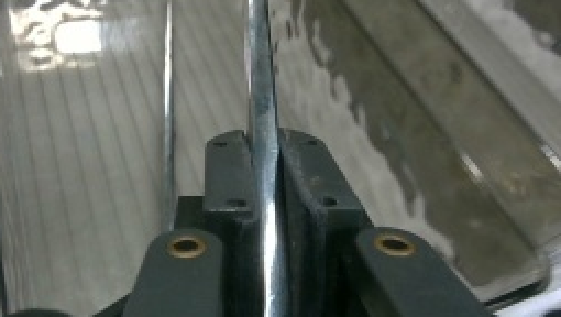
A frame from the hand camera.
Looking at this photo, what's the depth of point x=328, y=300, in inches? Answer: 3.2
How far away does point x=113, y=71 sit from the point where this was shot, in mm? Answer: 253
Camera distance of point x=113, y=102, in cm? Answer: 24.1
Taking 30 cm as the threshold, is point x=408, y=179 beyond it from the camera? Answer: no
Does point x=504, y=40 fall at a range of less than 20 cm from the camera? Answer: no
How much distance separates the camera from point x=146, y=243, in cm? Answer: 20.2
